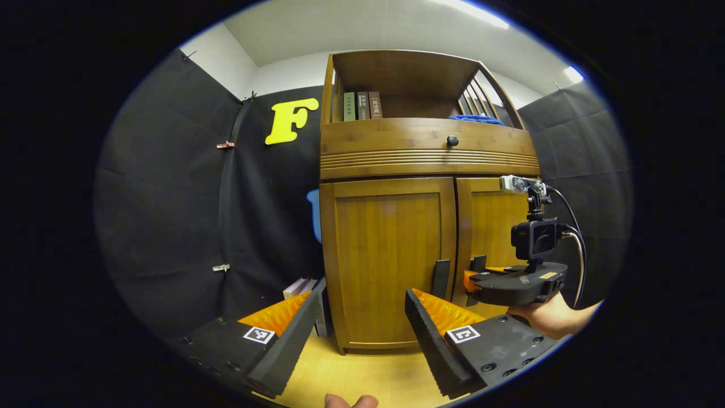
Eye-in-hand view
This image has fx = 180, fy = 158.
- the depth at point <475, 166> in mm?
- 330 millimeters
- how far away is point <269, 130> from the camera in this shot
(Unit: mm)
- 827 millimeters
- Depth reading at point <269, 268> in mm?
- 815 millimeters
- Point <423, 306> and point <499, 123>: which of them is farther from the lens?
- point <499, 123>
- Range to point <384, 77> in mm?
- 583 millimeters
- Find the real distance, not the image one, between point <475, 166> and point <269, 130>. (Unit: mm)
- 981 millimeters
